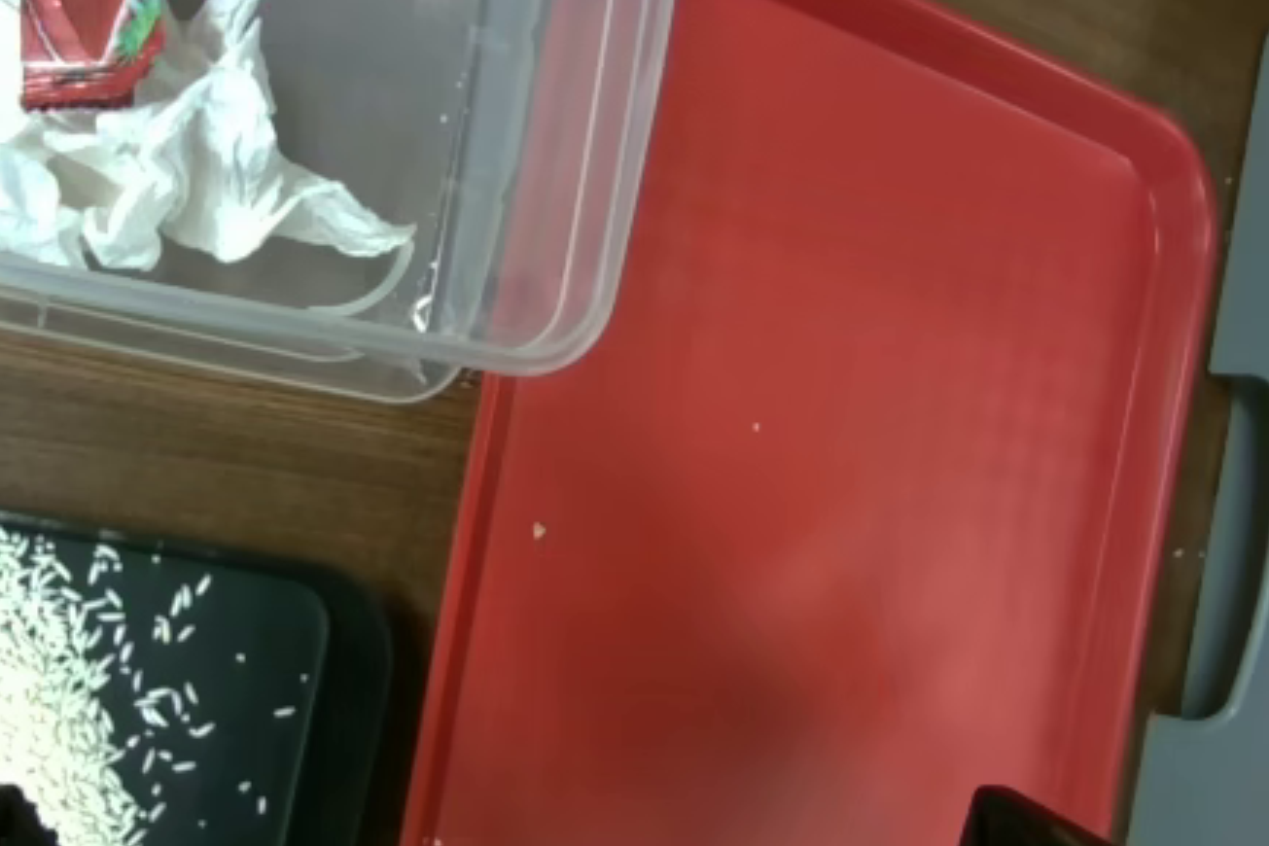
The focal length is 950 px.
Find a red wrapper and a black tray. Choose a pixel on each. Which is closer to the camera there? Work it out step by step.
Red wrapper: at (112, 18), depth ≈ 20.4 cm
Black tray: at (287, 616), depth ≈ 27.7 cm
Depths: 20.4 < 27.7
Closer to the camera: red wrapper
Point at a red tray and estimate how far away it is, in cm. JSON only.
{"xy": [800, 587], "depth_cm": 34.1}
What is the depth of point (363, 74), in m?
0.277
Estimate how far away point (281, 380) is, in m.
0.274
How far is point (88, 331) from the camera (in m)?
0.255
